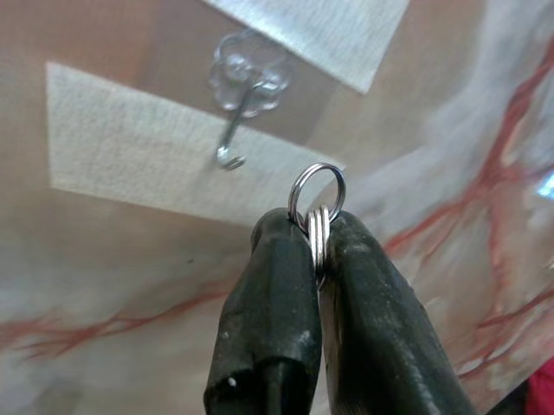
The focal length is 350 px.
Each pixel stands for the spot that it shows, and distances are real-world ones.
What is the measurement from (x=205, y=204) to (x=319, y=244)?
4.8 centimetres

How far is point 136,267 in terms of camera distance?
0.124 m

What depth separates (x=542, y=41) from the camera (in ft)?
0.432

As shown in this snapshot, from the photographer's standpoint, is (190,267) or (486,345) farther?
(486,345)

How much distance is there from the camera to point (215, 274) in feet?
0.456

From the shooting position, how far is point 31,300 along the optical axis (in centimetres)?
11.6

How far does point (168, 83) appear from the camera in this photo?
0.095 metres

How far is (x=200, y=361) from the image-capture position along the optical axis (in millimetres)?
165

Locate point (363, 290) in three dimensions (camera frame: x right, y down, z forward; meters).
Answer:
(0.016, 0.016, 0.063)

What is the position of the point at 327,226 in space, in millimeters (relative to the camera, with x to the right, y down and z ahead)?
(14, 6, 97)

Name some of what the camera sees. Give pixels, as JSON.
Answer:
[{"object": "small silver key ring", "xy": [317, 194]}, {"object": "clear hook", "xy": [241, 96]}]

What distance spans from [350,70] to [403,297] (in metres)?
0.077

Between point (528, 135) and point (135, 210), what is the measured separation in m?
0.172

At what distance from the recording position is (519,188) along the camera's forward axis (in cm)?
17.9

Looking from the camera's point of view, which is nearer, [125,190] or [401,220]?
[125,190]

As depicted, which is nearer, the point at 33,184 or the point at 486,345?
the point at 33,184

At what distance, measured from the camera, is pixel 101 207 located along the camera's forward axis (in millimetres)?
107

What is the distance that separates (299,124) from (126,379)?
135 mm
